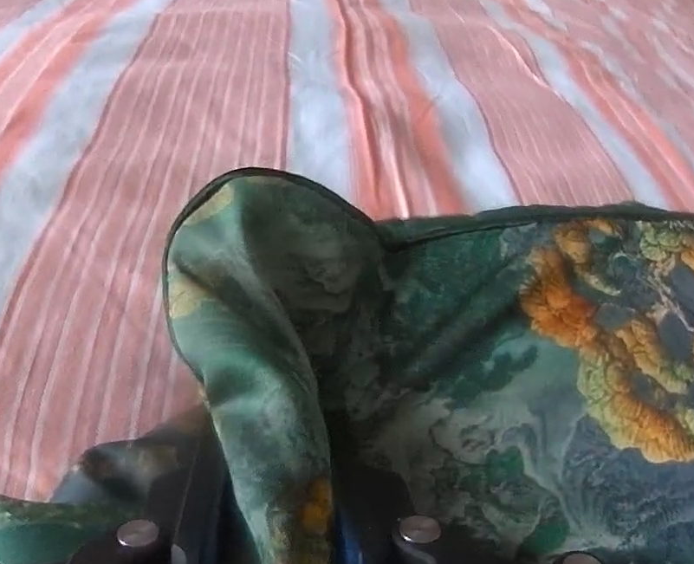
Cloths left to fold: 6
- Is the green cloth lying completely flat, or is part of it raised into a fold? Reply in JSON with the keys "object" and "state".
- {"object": "green cloth", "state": "partly raised into a fold"}
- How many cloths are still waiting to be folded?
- There are 6 cloths left to fold.
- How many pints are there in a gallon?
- Eight pints
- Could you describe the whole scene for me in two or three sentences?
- A dark gripper at the bottom of the view is pinching a green patterned cloth with orange and yellow details. The cloth lies over a wide surface covered in pink, white and orange striped fabric.
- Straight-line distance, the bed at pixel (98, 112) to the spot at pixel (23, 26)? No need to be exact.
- Approximately 14 centimetres
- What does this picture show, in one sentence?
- It shows a gripper holding a bunched part of a green patterned cloth above a striped fabric surface.
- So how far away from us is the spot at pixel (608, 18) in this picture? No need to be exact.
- Approximately 55 centimetres
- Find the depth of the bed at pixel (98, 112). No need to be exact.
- Approximately 20 centimetres
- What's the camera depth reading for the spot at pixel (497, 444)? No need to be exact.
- Approximately 12 centimetres
